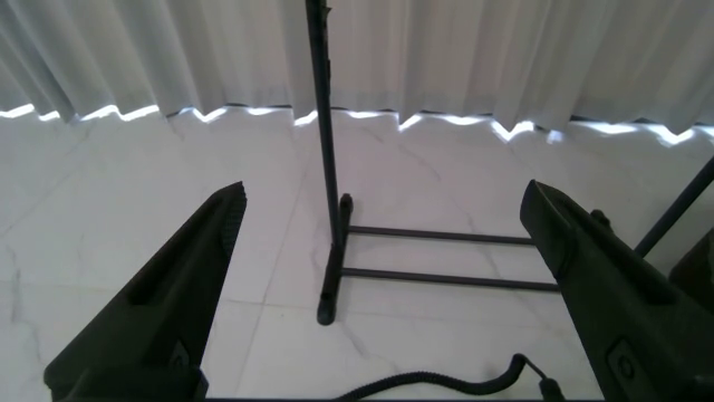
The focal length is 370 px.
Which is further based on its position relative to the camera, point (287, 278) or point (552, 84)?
point (552, 84)

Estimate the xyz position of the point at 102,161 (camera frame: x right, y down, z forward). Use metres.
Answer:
(-0.904, -0.144, 1.259)

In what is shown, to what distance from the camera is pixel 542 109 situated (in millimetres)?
1317

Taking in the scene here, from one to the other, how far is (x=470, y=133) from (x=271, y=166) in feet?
2.449

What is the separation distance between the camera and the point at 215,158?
126.6 cm

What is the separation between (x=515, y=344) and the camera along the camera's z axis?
2.525 feet

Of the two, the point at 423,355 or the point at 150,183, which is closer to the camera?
the point at 423,355

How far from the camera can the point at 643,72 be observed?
1.214 metres

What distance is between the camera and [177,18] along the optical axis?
1.220m

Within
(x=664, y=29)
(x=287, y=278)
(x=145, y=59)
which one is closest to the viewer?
(x=287, y=278)

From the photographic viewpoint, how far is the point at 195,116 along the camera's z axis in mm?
1465

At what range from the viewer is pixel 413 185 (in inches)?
45.27

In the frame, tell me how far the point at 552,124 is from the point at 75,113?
189.1cm

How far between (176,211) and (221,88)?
0.620 m

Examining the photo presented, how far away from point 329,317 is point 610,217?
2.825ft

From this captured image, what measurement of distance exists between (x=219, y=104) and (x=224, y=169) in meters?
0.413

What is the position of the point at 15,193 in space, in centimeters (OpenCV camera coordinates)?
(-110.1, -2.6, 113.9)

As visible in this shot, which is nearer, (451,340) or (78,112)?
(451,340)

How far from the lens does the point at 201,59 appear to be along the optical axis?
1.344m

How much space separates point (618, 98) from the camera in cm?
129.2

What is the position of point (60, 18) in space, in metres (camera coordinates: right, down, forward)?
(-1.024, -0.635, 1.224)

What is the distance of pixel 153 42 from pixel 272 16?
18.06 inches

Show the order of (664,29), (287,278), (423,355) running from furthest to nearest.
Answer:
(664,29)
(287,278)
(423,355)
